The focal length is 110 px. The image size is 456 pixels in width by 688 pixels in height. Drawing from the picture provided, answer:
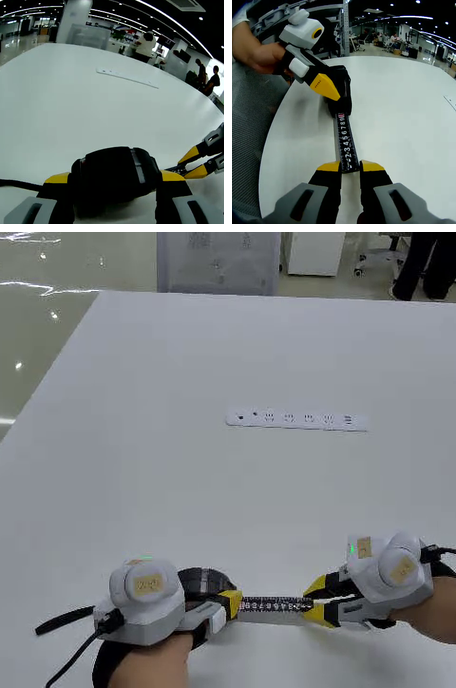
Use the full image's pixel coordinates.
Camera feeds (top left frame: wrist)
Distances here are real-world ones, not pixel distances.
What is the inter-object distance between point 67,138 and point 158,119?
23.8cm

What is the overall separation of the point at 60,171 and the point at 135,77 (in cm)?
48.6

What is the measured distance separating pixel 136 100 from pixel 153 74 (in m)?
0.475

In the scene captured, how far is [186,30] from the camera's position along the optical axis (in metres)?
3.342

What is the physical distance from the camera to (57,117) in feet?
0.658

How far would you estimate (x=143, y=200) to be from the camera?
0.126 m

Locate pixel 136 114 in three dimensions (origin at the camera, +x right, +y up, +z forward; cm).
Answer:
(6.1, -0.6, 28.3)

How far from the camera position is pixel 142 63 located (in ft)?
2.909

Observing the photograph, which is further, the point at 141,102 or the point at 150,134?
the point at 141,102

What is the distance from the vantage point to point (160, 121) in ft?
0.966

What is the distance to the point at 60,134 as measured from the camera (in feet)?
0.575

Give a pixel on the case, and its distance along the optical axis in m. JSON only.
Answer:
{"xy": [115, 177], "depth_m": 0.072}

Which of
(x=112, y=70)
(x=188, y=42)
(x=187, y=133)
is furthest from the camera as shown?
(x=188, y=42)

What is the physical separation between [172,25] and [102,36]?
5.206 m

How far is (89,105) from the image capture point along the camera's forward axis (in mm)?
255

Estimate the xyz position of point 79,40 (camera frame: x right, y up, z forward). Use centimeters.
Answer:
(-36.6, 78.0, 104.5)

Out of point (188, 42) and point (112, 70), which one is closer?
point (112, 70)

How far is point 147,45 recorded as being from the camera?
7.958 ft
